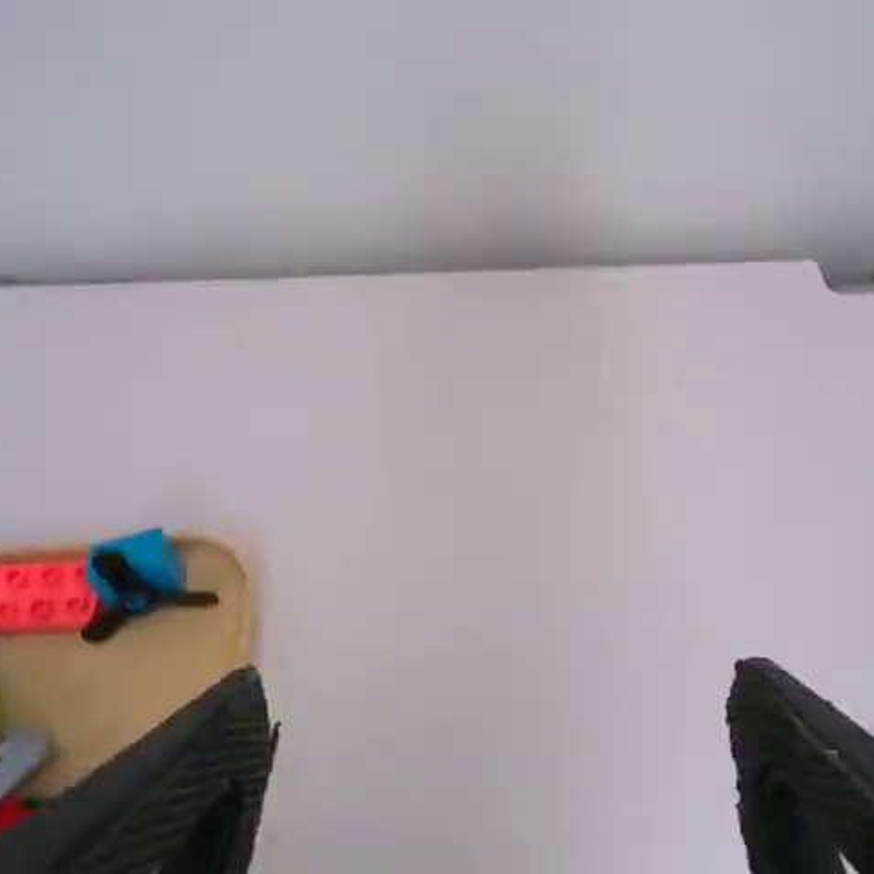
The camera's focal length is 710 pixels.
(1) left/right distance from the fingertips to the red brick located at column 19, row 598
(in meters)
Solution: Left by 0.22 m
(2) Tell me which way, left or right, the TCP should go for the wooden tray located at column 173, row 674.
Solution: Left
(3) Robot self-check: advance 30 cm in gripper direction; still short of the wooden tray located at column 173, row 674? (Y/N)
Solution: N
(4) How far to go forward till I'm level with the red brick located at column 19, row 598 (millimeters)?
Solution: 188 mm
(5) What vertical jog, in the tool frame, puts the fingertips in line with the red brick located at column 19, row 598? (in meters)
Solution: Down by 0.13 m
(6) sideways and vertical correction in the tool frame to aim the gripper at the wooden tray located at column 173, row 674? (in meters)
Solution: Left by 0.14 m, down by 0.16 m
